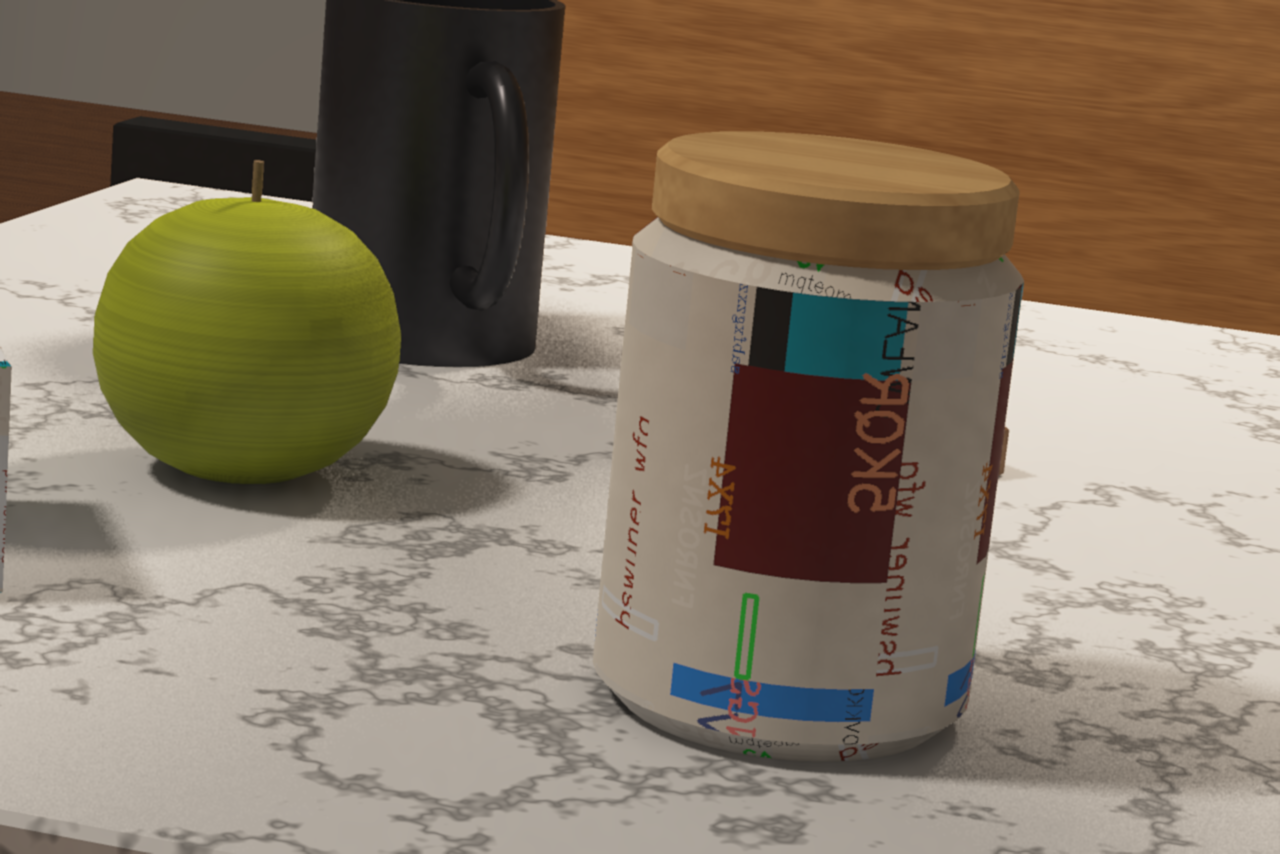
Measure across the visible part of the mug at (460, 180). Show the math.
Real span: about 7.3 cm
Endpoints: (314, 171), (549, 187)
Span in pixels = sqrt((549 - 314)^2 + (187 - 171)^2) = 236 px
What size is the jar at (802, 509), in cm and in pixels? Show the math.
Real span: about 13.1 cm
Endpoints: (778, 758), (840, 137)
Span in pixels = sqrt((840 - 778)^2 + (758 - 137)^2) = 624 px
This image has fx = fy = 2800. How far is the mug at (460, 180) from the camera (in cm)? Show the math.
Depth = focal length * real span / span in pixels = 2800 * 7.3 / 236 = 86.6 cm
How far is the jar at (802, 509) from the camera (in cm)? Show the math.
Depth = focal length * real span / span in pixels = 2800 * 13.1 / 624 = 58.8 cm
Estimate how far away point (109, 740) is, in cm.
53.7
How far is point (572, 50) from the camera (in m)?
1.379
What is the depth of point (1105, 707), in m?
0.610
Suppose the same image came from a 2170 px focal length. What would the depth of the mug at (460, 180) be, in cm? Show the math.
Depth = focal length * real span / span in pixels = 2170 * 7.3 / 236 = 67.1 cm
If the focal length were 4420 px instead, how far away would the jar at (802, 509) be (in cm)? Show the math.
Depth = focal length * real span / span in pixels = 4420 * 13.1 / 624 = 92.8 cm
